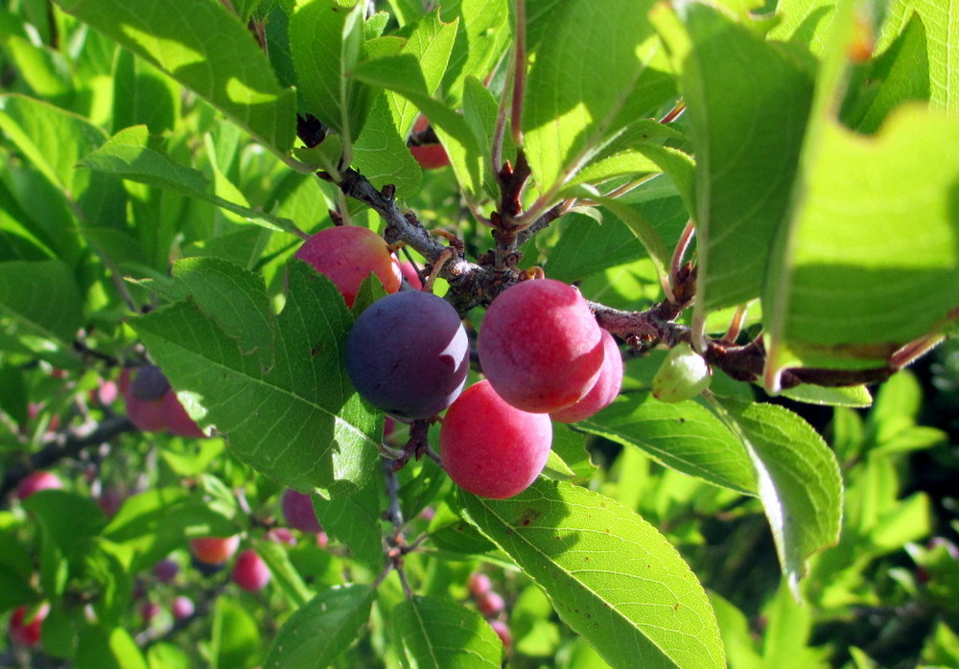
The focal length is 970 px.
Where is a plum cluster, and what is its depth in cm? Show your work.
Location: (434, 364)
Opposite edges: (296, 255), (581, 419)
Span in pixels = sqrt((581 - 296)^2 + (419 - 255)^2) = 329 px
True span: about 6.3 cm
Depth = focal length * true span / span in pixels = 970 * 6.3 / 329 = 18.6 cm
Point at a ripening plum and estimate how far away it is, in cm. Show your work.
Location: (540, 345)
Opposite edges: (530, 280), (549, 411)
Span in pixels = sqrt((549 - 530)^2 + (411 - 280)^2) = 132 px
True span: about 2.4 cm
Depth = focal length * true span / span in pixels = 970 * 2.4 / 132 = 17.6 cm
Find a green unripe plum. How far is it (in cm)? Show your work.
Location: (681, 375)
Opposite edges: (659, 400), (699, 355)
Span in pixels = sqrt((699 - 659)^2 + (400 - 355)^2) = 60 px
True span: about 1.1 cm
Depth = focal length * true span / span in pixels = 970 * 1.1 / 60 = 17.8 cm
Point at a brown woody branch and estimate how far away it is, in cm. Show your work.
Location: (609, 318)
Opposite edges: (325, 176), (881, 380)
Span in pixels = sqrt((881 - 325)^2 + (380 - 176)^2) = 592 px
True span: about 12.3 cm
Depth = focal length * true span / span in pixels = 970 * 12.3 / 592 = 20.2 cm
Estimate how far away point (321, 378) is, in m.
0.191
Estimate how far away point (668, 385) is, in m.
0.174
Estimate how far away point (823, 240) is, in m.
0.120
